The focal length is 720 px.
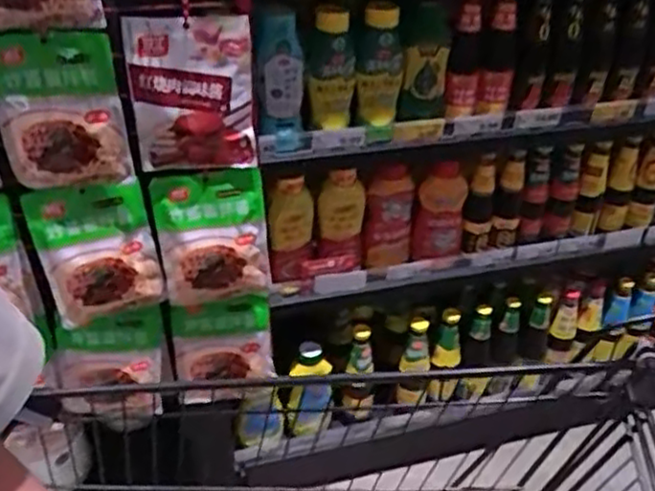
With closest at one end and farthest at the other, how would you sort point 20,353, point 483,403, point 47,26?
point 20,353, point 47,26, point 483,403

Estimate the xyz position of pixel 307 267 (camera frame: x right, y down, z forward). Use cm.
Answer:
(-3.6, 4.1, 133.3)

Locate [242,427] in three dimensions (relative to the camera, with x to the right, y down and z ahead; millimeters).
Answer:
(-178, 382, 1498)

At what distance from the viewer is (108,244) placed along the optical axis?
1035 millimetres

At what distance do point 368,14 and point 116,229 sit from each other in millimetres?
491

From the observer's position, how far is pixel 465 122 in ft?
4.086

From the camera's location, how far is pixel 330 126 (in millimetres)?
1174

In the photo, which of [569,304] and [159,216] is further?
[569,304]

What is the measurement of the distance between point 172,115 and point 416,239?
65.0 centimetres

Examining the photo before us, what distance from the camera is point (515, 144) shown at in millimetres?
1340

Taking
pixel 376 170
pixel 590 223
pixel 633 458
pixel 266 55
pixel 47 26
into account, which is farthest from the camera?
pixel 590 223

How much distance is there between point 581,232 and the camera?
4.879 feet

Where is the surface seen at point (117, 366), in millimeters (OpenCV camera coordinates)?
(-332, 191, 1141)

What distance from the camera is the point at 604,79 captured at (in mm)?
1239

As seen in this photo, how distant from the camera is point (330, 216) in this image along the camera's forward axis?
1.363 metres

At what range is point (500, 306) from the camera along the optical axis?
156.7cm

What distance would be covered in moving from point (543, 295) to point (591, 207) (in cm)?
21.2

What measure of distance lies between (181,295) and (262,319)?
0.500ft

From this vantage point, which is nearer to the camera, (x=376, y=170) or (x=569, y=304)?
(x=376, y=170)

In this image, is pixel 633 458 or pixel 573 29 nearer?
pixel 633 458

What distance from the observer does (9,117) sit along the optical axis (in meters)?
0.926

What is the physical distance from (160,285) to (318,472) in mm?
693

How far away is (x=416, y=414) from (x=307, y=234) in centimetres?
60.1
